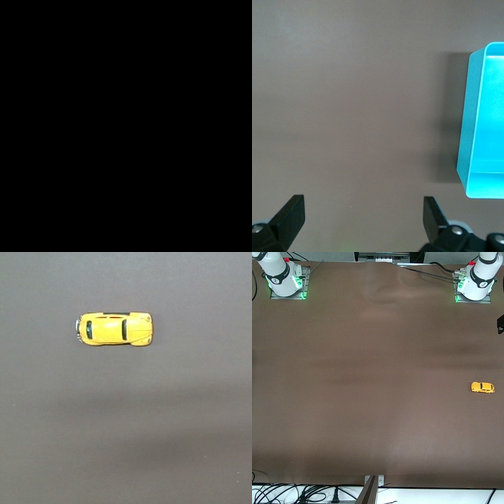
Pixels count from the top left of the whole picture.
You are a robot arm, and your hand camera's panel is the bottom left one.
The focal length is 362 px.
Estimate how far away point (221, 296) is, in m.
0.522
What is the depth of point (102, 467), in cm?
58.7
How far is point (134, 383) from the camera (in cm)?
55.4
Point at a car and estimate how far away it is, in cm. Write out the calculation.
Position in the image: (114, 328)
Opposite edges: (75, 329), (152, 329)
Apparent size = 152 - 75 = 77 px
Physical size ~ 11.2 cm
Distance = focal length * physical size / apparent size = 362 * 11.2 / 77 = 52.7 cm
